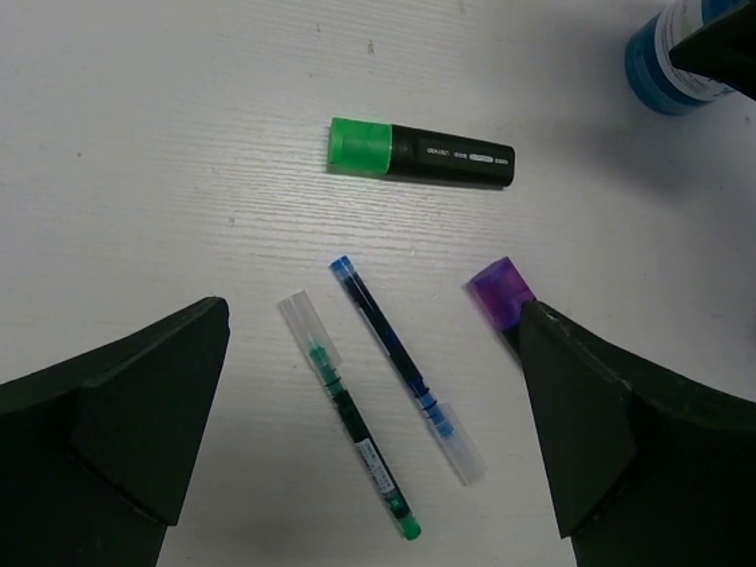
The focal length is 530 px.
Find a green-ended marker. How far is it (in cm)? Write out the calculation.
Location: (297, 309)
Endpoints: (290, 297), (416, 536)
Apparent size = sqrt((416 - 290)^2 + (536 - 297)^2) = 270 px
True size ≈ 14.0 cm
Distance = focal length * true size / apparent size = 530 * 14.0 / 270 = 27.5 cm
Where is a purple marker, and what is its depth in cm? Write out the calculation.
Location: (499, 286)
Endpoints: (491, 321), (532, 293)
Apparent size = sqrt((532 - 491)^2 + (321 - 293)^2) = 50 px
True size ≈ 2.7 cm
Distance = focal length * true size / apparent size = 530 * 2.7 / 50 = 28.6 cm
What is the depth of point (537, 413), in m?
0.131
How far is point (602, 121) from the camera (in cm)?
32.5
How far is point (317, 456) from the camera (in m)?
0.272
